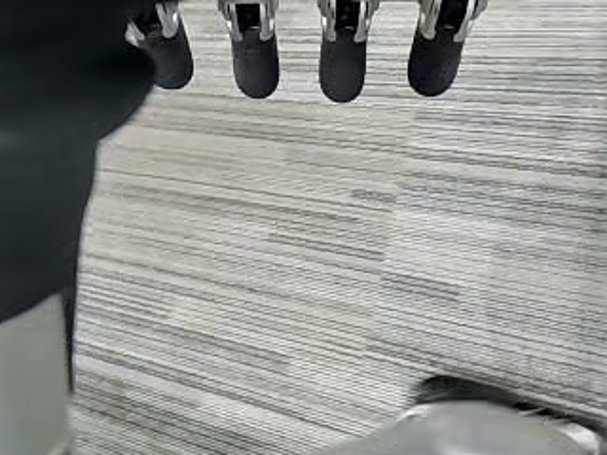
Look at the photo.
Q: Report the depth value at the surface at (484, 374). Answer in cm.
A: About 62.6 centimetres.
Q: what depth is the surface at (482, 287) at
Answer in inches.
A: About 25.5 inches.
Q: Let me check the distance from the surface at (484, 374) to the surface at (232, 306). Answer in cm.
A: About 30.4 centimetres.
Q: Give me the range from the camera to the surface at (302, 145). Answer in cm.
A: About 76.0 centimetres.
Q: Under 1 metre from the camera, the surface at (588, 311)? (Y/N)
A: Y.
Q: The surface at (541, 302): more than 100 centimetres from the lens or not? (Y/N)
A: N.
